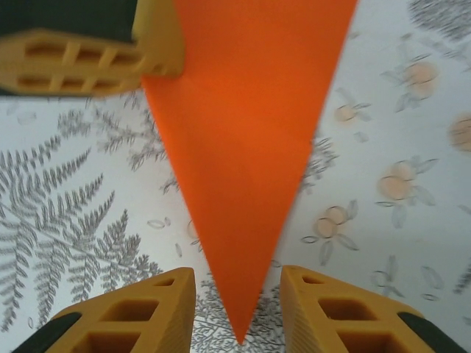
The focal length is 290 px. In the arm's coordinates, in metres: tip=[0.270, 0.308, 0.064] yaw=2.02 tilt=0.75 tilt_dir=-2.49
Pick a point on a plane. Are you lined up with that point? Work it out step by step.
Plane: pixel (242, 147)
Where the gripper would land if it went straight down: (254, 273)
Gap right in the image ≈ -0.004 m
Gap up in the image ≈ 0.059 m
Image right, in the arm's axes = (cos(yaw), sin(yaw)) = (cos(2.02), sin(2.02)) = (-0.434, 0.901)
Image up, in the arm's axes = (-sin(yaw), cos(yaw)) = (-0.901, -0.434)
Move = gap right × image right + gap up × image up = -0.004 × (-0.434, 0.901) + 0.059 × (-0.901, -0.434) = (-0.051, -0.029) m
New position = tip + move = (0.270, 0.308) + (-0.051, -0.029) = (0.219, 0.279) m
Length of the move = √((-0.051)² + (-0.029)²) = 0.059 m
Lined up (within 0.02 m)? 0.059 ≥ 0.02, so no
